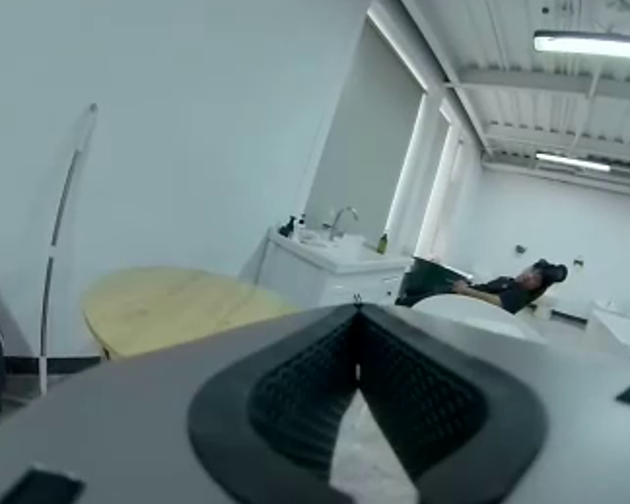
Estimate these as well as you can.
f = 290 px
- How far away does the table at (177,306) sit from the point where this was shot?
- roughly 0.73 m
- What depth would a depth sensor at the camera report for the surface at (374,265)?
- roughly 1.55 m
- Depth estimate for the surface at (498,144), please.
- roughly 3.64 m
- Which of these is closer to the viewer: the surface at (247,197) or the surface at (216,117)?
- the surface at (216,117)
